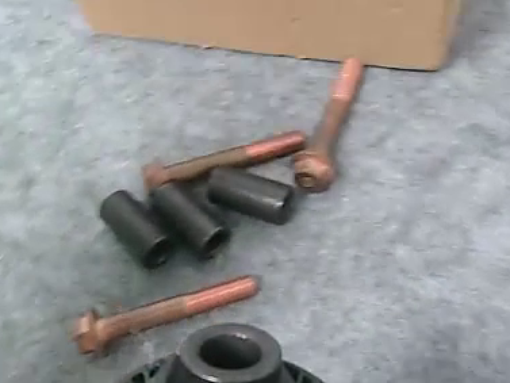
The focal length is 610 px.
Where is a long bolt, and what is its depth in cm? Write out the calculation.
Position in the image: (96, 332)
Edges: (75, 338), (247, 276)
Apparent size = sqrt((247 - 75)**2 + (338 - 276)**2) = 183 px
Actual size ~ 7.2 cm
Distance = focal length * actual size / apparent size = 610 * 7.2 / 183 = 24.0 cm
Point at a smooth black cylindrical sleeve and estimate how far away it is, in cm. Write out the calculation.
Position in the image: (135, 226)
Edges: (111, 195), (165, 262)
Apparent size = sqrt((165 - 111)**2 + (262 - 195)**2) = 86 px
Actual size ~ 3.7 cm
Distance = focal length * actual size / apparent size = 610 * 3.7 / 86 = 26.2 cm
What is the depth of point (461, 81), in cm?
28.5
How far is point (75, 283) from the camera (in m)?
0.269
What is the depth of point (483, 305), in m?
0.239
